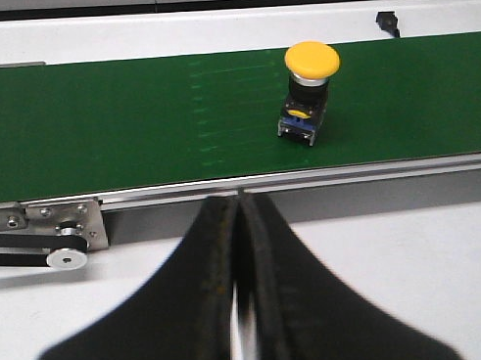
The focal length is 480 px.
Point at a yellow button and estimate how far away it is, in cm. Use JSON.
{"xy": [312, 60], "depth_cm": 33.5}
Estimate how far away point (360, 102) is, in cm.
41.2
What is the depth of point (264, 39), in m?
0.59
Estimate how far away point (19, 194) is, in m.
0.34
